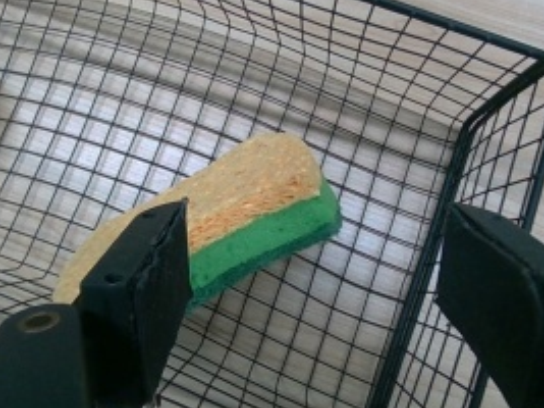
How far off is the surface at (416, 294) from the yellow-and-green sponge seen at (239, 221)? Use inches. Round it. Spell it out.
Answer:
Four inches
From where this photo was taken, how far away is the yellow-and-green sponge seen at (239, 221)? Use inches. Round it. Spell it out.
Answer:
Five inches
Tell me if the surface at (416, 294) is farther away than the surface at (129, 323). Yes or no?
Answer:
Yes
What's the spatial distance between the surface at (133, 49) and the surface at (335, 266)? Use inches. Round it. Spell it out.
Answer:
Six inches
